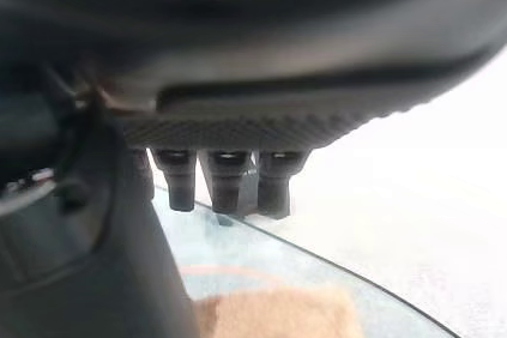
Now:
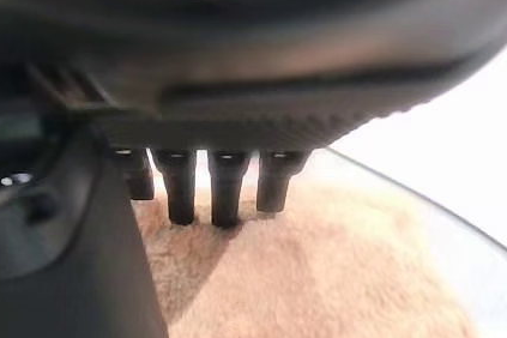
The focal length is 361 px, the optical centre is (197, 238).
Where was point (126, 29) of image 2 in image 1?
on the gripper
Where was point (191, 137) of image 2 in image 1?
on the gripper
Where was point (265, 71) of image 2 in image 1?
on the gripper
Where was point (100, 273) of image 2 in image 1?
on the gripper
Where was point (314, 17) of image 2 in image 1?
on the gripper
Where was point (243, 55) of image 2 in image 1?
on the gripper
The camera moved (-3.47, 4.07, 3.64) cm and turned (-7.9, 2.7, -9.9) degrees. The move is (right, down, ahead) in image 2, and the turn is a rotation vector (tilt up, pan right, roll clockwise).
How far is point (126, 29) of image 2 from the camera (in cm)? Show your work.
Same point in image 1: it moves with the camera, so can't triangulate
Depth by eye ≈ 4.6 cm
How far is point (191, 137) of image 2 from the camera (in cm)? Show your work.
Same point in image 1: it moves with the camera, so can't triangulate
Depth by eye ≈ 7.4 cm
